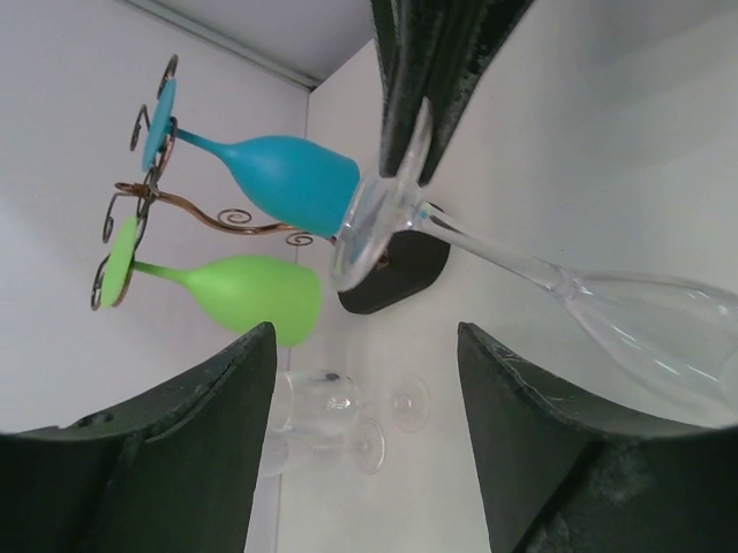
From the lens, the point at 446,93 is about 0.125 meters away.
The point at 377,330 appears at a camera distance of 0.628 meters.
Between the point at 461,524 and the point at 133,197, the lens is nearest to the point at 461,524.
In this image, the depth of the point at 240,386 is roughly 0.107 meters.
